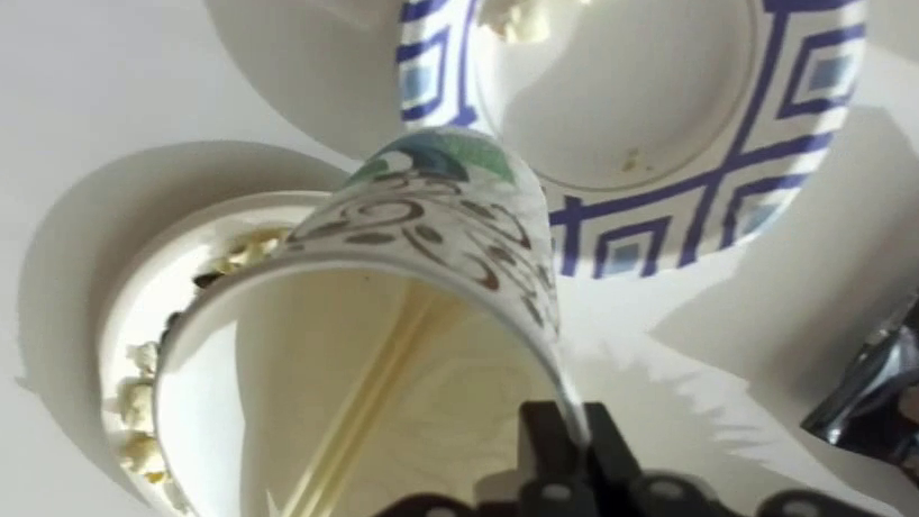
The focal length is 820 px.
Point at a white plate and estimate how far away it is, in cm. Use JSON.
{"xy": [670, 111], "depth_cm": 30.8}
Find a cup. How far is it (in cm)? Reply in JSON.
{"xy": [355, 359], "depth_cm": 20.1}
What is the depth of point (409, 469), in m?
0.196
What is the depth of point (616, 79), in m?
0.305
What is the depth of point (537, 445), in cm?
14.9
